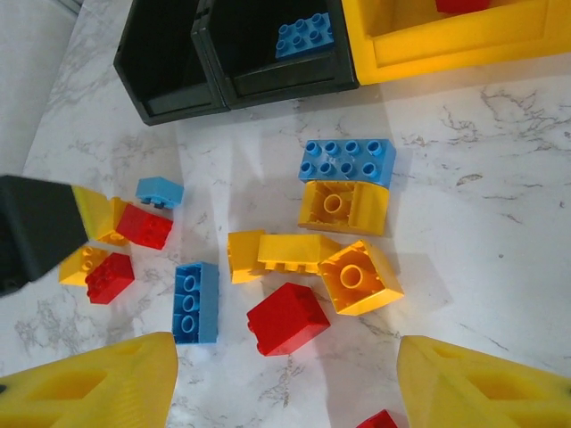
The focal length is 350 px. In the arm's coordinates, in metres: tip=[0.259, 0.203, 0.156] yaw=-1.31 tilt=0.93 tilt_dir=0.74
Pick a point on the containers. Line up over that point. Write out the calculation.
Containers: at (178, 103)
Spot straight below the gripper: (414, 352)
Error right in the picture: about -0.183 m
Error up in the picture: about 0.224 m
Picture right, in the arm's axes = (cos(yaw), sin(yaw)) = (cos(-1.31), sin(-1.31)) = (0.258, -0.966)
Picture up, in the arm's axes = (-sin(yaw), cos(yaw)) = (0.966, 0.258)
Move = error right * picture right + error up * picture up = -0.183 * (0.258, -0.966) + 0.224 * (0.966, 0.258) = (0.169, 0.235) m
Goal = tip + move = (0.259, 0.203) + (0.169, 0.235) = (0.428, 0.438) m
Distance to move = sqrt(0.169^2 + 0.235^2) = 0.289 m
Lined up already (within 0.02 m)? 0.289 >= 0.02, so no
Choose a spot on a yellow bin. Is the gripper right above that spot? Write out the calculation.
Yellow bin: at (446, 49)
Spot straight below the gripper: (414, 352)
Error right in the picture: about 0.050 m
Error up in the picture: about 0.170 m
Picture right, in the arm's axes = (cos(yaw), sin(yaw)) = (cos(-1.31), sin(-1.31)) = (0.258, -0.966)
Picture up, in the arm's axes = (-sin(yaw), cos(yaw)) = (0.966, 0.258)
Move = error right * picture right + error up * picture up = 0.050 * (0.258, -0.966) + 0.170 * (0.966, 0.258) = (0.177, -0.004) m
Goal = tip + move = (0.259, 0.203) + (0.177, -0.004) = (0.436, 0.199) m
Distance to move = sqrt(0.177^2 + (-0.004)^2) = 0.177 m
Lined up (within 0.02 m)? 0.177 >= 0.02, so no
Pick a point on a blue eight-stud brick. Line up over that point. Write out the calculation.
Blue eight-stud brick: at (305, 36)
Spot straight below the gripper: (414, 352)
Error right in the picture: about -0.051 m
Error up in the picture: about 0.247 m
Picture right, in the arm's axes = (cos(yaw), sin(yaw)) = (cos(-1.31), sin(-1.31)) = (0.258, -0.966)
Picture up, in the arm's axes = (-sin(yaw), cos(yaw)) = (0.966, 0.258)
Move = error right * picture right + error up * picture up = -0.051 * (0.258, -0.966) + 0.247 * (0.966, 0.258) = (0.225, 0.113) m
Goal = tip + move = (0.259, 0.203) + (0.225, 0.113) = (0.484, 0.316) m
Distance to move = sqrt(0.225^2 + 0.113^2) = 0.252 m
Lined up already (within 0.02 m)? 0.252 >= 0.02, so no
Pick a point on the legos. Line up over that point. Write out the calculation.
Legos: at (343, 209)
Spot straight below the gripper: (414, 352)
Error right in the picture: about -0.030 m
Error up in the picture: about 0.089 m
Picture right, in the arm's axes = (cos(yaw), sin(yaw)) = (cos(-1.31), sin(-1.31)) = (0.258, -0.966)
Picture up, in the arm's axes = (-sin(yaw), cos(yaw)) = (0.966, 0.258)
Move = error right * picture right + error up * picture up = -0.030 * (0.258, -0.966) + 0.089 * (0.966, 0.258) = (0.078, 0.052) m
Goal = tip + move = (0.259, 0.203) + (0.078, 0.052) = (0.337, 0.255) m
Distance to move = sqrt(0.078^2 + 0.052^2) = 0.094 m
Lined up already (within 0.02 m)? 0.094 >= 0.02, so no
